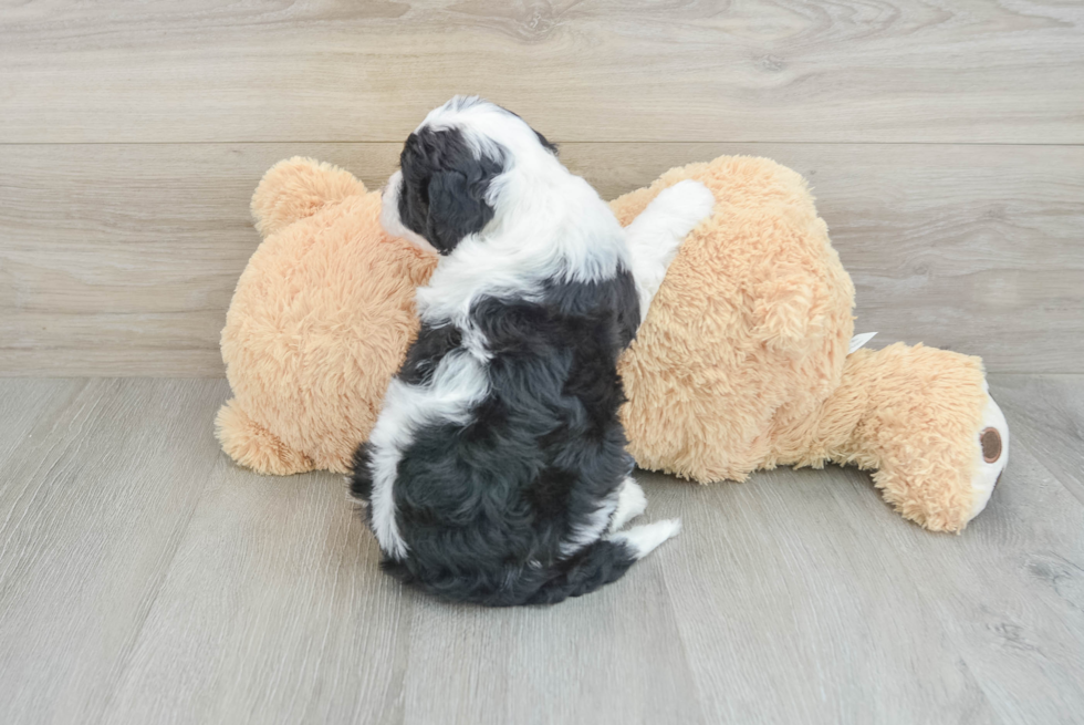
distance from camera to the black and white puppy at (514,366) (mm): 573
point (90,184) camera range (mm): 790
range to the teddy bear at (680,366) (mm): 660
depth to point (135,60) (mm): 747
